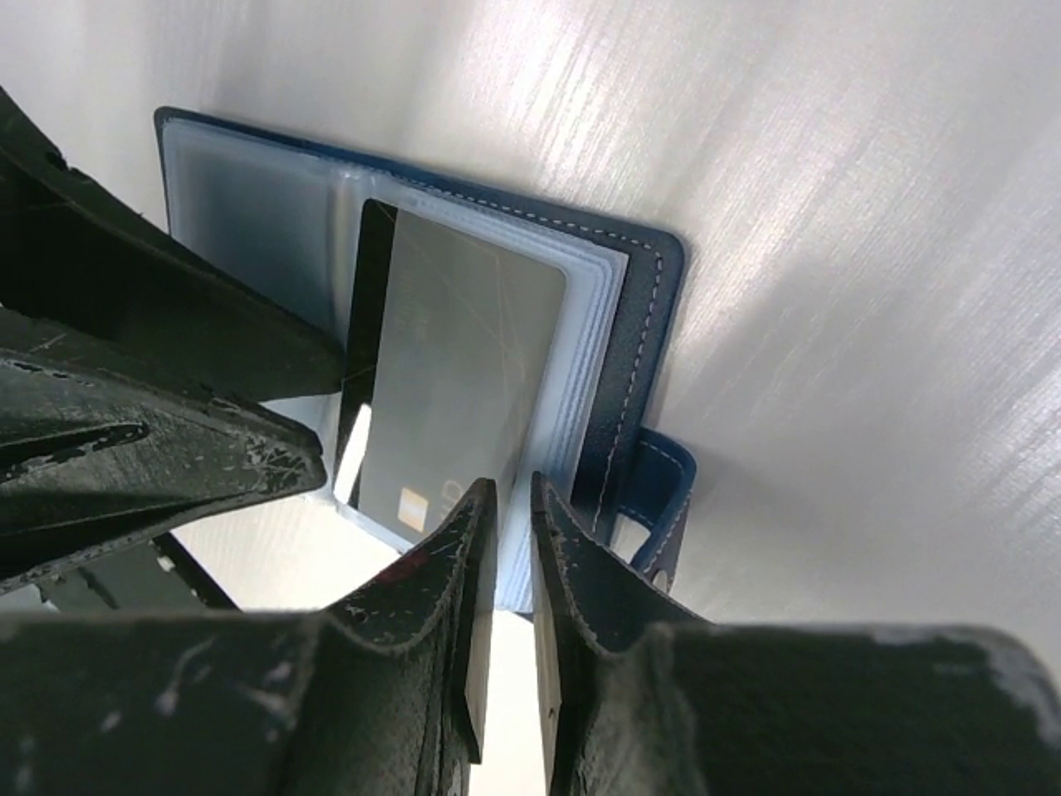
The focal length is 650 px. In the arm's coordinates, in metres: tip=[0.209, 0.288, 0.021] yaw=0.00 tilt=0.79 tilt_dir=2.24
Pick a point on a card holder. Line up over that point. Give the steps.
Card holder: pixel (262, 203)
Going straight down, the gripper lands at: (517, 489)
Offset right in the picture ≈ -0.078 m
Offset up in the picture ≈ 0.064 m
Picture right, in the arm's axes = (cos(yaw), sin(yaw)) = (cos(0.00), sin(0.00)) = (1.000, 0.000)
Picture up, in the arm's axes = (-sin(yaw), cos(yaw)) = (0.000, 1.000)
Move = offset right · picture right + offset up · picture up = -0.078 · (1.000, 0.000) + 0.064 · (0.000, 1.000) = (-0.078, 0.064) m
Target = tip + move = (0.209, 0.288) + (-0.078, 0.064) = (0.131, 0.352) m
Distance to move = √((-0.078)² + 0.064²) = 0.101 m
Lined up before moving (within 0.02 m)? 0.101 ≥ 0.02, so no
